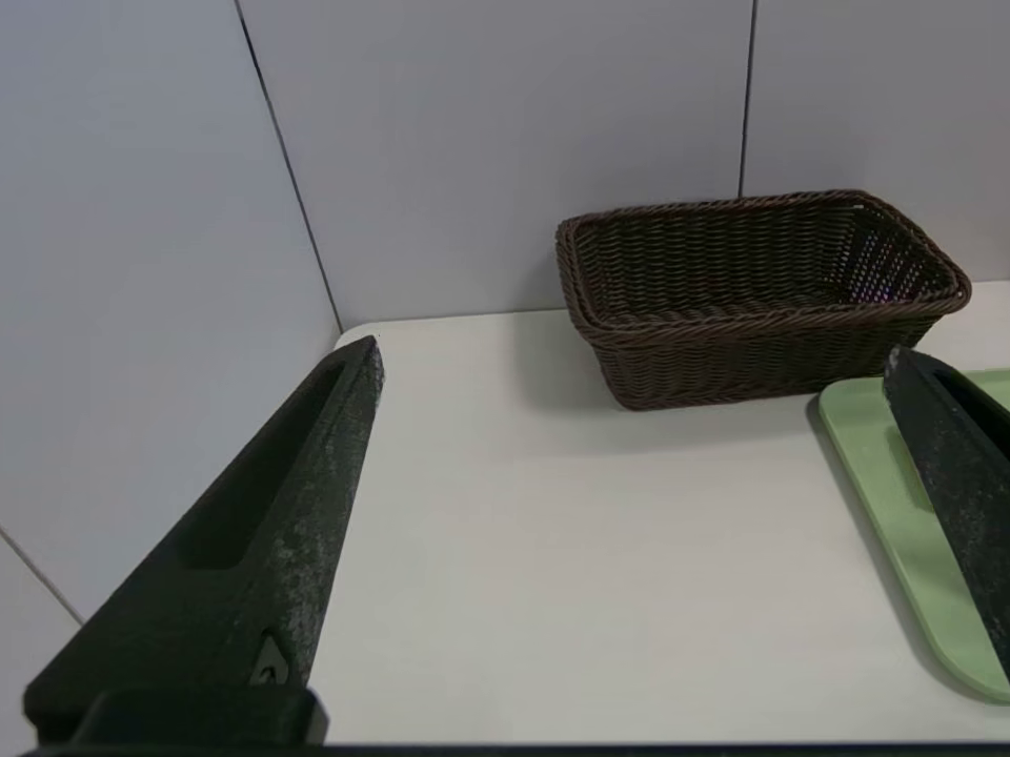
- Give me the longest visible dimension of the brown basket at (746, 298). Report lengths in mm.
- About 294mm.
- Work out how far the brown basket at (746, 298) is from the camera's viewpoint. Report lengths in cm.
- About 65.6cm.
